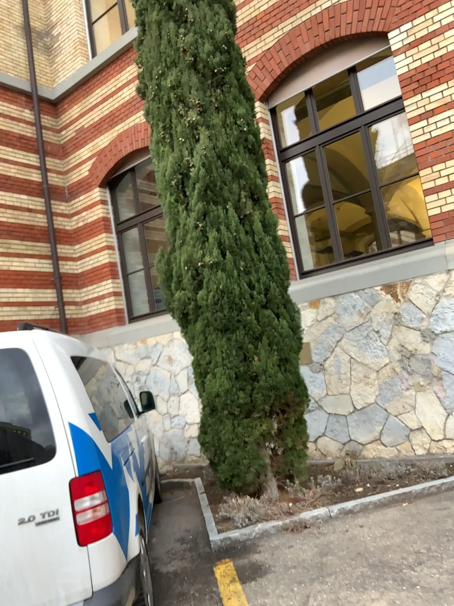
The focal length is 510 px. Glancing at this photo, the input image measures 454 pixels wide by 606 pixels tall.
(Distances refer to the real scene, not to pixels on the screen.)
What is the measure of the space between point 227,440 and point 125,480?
1.71 meters

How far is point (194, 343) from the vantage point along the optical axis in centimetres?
469

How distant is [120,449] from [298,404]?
6.83 feet

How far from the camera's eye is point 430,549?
3.27 meters

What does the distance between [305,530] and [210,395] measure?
137cm

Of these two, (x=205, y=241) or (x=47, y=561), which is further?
(x=205, y=241)

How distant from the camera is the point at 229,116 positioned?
4.81 meters

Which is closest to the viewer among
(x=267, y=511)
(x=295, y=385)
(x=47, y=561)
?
(x=47, y=561)

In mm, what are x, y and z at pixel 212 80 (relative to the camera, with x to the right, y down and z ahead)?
(-126, -2074, 4871)

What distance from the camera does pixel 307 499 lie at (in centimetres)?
441

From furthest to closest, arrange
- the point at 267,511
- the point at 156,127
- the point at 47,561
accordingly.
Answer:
the point at 156,127, the point at 267,511, the point at 47,561

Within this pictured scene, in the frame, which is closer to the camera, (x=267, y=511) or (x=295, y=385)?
(x=267, y=511)

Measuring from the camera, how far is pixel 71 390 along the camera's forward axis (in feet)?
8.32

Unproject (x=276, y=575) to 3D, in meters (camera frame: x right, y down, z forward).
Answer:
(0.33, 1.80, 3.27)

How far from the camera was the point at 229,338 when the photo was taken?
14.5 feet

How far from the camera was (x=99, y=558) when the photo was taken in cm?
231

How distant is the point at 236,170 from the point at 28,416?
10.2 ft

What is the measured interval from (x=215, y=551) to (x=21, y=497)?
82.8 inches

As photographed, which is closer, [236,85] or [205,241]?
[205,241]

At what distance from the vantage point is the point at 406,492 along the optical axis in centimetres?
428

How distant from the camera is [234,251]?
4.54m

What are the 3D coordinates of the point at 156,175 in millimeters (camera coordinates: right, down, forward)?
(-682, -1182, 4945)

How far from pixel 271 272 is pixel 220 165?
1.10 m
